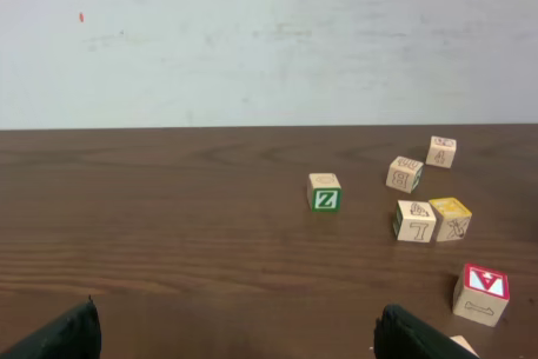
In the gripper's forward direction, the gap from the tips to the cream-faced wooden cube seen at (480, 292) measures 5.8 inches.
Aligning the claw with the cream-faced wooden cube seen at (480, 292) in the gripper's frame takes 7.0 inches to the right and 4.7 inches down.
